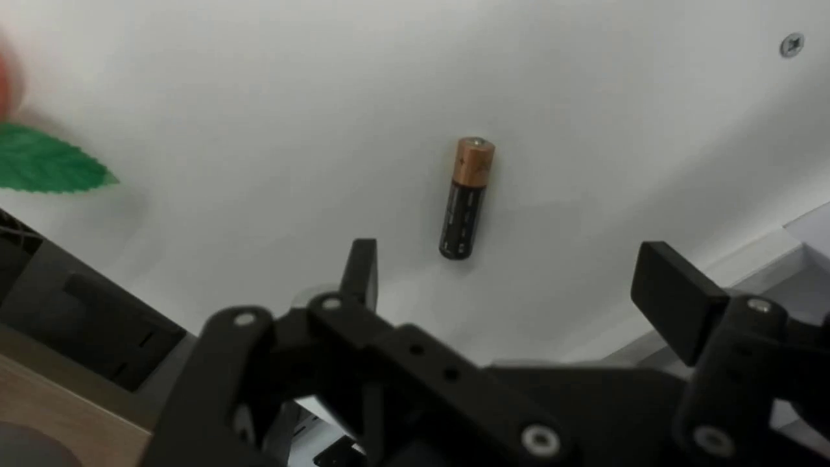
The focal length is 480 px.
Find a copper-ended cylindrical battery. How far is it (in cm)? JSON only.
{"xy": [476, 150], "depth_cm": 17.2}
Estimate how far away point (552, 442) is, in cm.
6.7
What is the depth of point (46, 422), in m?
0.36
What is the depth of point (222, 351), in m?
0.10
